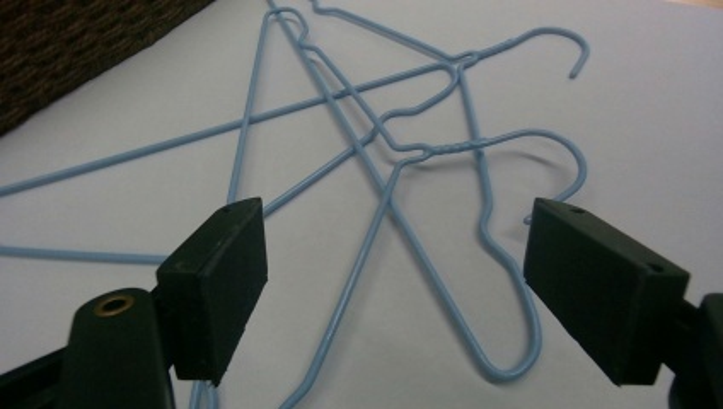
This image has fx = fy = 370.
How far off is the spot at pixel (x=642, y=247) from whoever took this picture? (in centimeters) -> 7.2 centimeters
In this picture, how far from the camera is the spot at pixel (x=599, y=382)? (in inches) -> 6.0 inches
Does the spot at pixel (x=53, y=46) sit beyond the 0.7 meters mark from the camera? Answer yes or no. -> no
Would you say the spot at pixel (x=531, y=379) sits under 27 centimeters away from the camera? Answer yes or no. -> yes
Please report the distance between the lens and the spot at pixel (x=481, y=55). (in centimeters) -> 28.5 centimeters
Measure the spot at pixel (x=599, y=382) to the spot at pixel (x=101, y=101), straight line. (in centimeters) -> 37.6 centimeters
